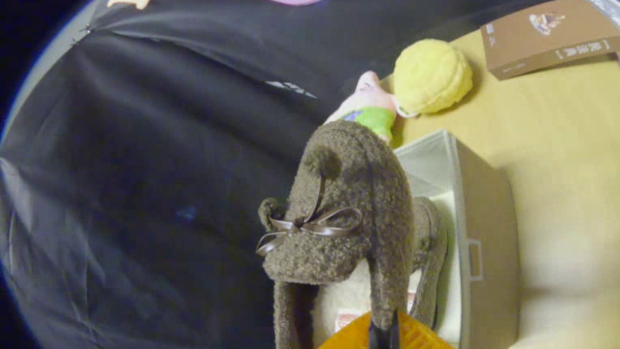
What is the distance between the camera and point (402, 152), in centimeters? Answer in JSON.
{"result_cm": 28.7}
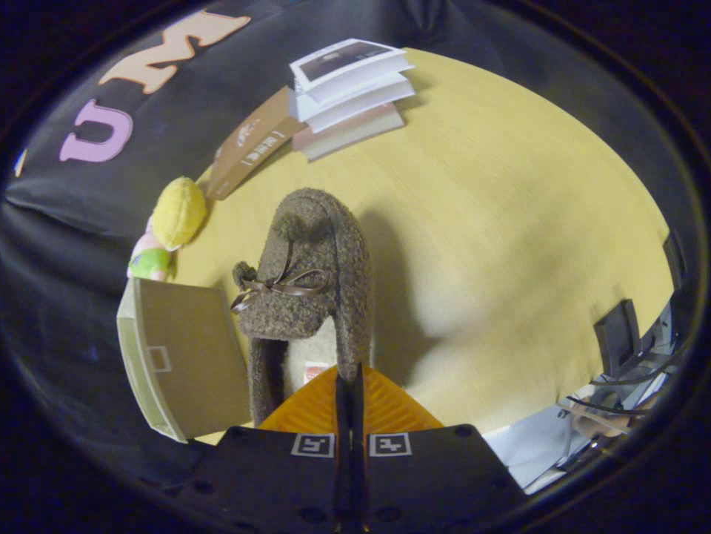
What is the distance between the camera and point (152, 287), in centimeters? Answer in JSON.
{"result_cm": 26.9}
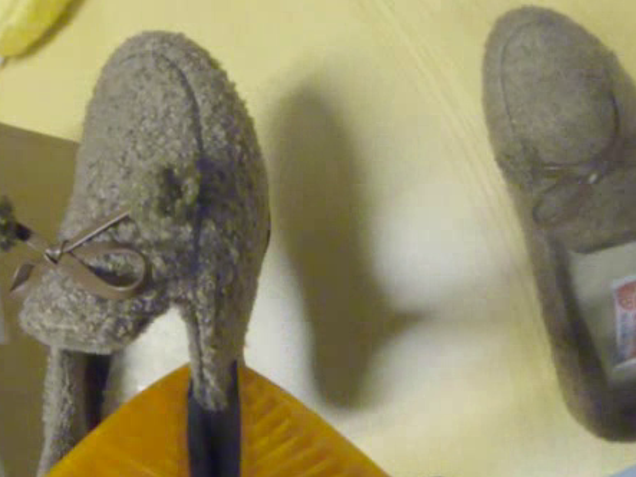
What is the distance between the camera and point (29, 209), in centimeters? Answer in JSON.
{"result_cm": 25.0}
